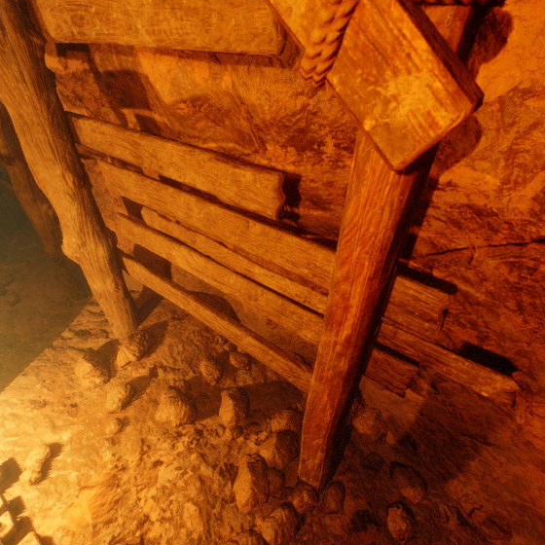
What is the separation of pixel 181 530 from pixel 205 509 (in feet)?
0.66

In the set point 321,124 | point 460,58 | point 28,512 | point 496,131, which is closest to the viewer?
point 460,58

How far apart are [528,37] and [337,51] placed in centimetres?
90

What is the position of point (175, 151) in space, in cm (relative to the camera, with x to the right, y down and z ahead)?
(-57, -71, 180)

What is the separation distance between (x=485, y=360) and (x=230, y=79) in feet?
7.24

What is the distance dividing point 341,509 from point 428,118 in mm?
2679

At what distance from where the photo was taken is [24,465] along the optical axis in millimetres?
2593

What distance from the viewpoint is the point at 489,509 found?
2173 millimetres

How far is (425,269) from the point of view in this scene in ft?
6.17

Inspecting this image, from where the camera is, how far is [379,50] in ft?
1.98

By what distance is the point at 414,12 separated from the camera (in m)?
0.60

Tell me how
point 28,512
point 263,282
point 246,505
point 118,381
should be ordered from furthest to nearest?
1. point 118,381
2. point 28,512
3. point 246,505
4. point 263,282

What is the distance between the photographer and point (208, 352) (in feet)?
11.5

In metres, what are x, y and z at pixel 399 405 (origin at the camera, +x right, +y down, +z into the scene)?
(1.03, 1.08, 2.59)

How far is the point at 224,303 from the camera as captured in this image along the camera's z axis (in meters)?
3.95

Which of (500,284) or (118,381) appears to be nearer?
(500,284)

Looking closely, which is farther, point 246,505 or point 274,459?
point 274,459

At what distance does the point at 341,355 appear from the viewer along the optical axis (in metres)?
1.42

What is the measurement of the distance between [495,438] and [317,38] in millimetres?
2465

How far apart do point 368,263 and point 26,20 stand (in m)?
2.66

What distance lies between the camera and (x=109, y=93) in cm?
257

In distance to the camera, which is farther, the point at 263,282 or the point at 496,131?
the point at 263,282

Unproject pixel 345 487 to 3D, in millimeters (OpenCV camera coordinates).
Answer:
(577, 1693, 2505)
